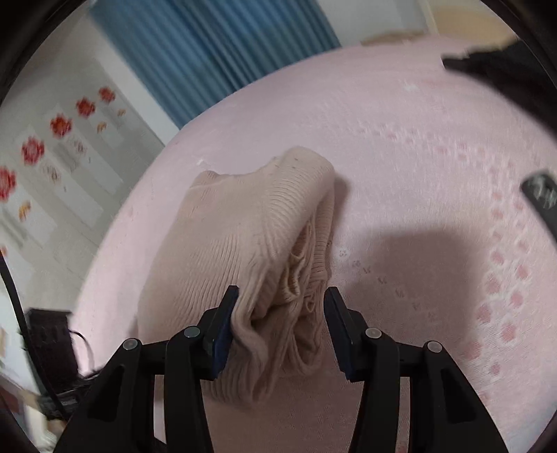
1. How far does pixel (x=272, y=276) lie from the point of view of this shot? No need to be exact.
0.12 metres.
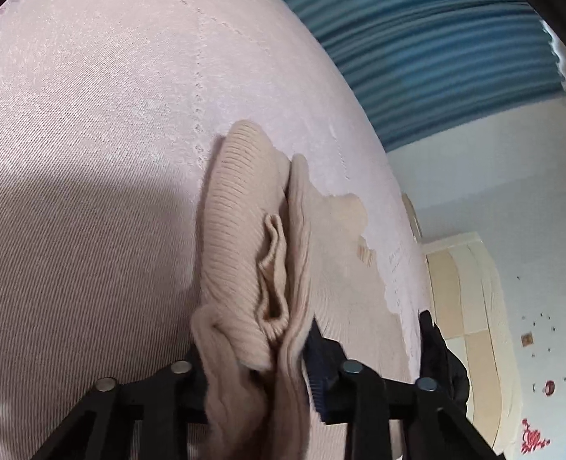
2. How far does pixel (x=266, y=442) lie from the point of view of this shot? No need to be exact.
0.07 metres.
